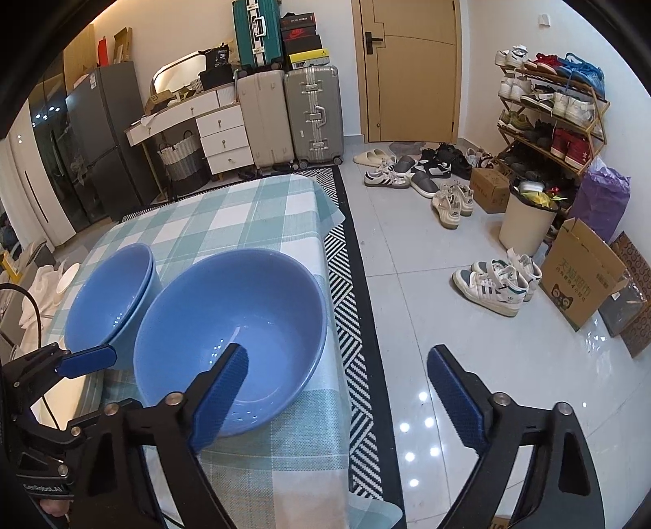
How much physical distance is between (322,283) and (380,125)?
2509 mm

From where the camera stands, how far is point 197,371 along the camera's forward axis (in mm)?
224

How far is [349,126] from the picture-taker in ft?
7.24

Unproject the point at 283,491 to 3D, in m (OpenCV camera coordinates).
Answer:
(-0.051, 0.200, 0.172)

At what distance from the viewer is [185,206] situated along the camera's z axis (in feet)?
1.89

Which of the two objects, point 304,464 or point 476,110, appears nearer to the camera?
point 304,464

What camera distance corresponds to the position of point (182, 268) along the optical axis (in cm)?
40.1

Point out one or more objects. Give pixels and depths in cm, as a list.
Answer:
- tiled floor [448, 285]: 99.9 cm

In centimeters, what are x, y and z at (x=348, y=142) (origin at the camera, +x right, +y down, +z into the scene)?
(11.2, -142.8, 227.0)

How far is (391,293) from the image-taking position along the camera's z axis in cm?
99.7

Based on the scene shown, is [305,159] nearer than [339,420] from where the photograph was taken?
No

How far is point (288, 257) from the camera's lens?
250 mm

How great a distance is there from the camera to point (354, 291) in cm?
98.3

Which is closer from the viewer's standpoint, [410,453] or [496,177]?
[410,453]

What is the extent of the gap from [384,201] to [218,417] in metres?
1.53

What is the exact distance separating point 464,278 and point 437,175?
105.9 cm

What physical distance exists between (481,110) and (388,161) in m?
1.42

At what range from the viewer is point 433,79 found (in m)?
1.78
